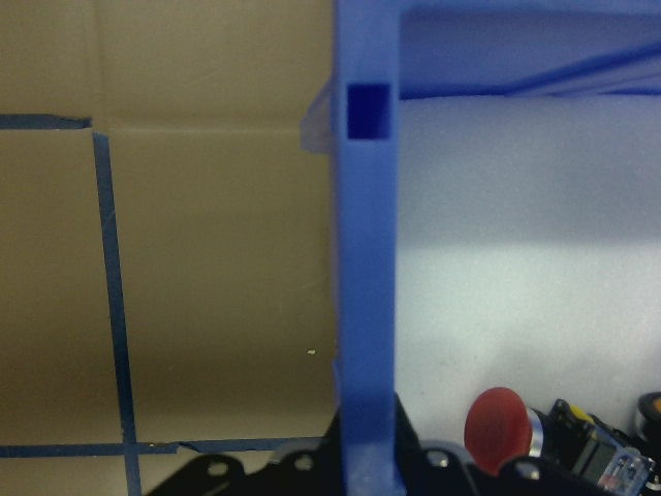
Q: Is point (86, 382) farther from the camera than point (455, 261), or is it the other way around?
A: Point (86, 382).
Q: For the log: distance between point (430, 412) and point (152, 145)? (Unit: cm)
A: 24.3 cm.
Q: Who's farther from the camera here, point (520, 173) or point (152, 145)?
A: Point (152, 145).
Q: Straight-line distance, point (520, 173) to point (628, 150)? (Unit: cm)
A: 5.0 cm.
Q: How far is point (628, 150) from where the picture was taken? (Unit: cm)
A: 21.1 cm.
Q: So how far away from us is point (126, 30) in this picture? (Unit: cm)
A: 30.8 cm.
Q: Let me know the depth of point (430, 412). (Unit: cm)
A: 22.9 cm.
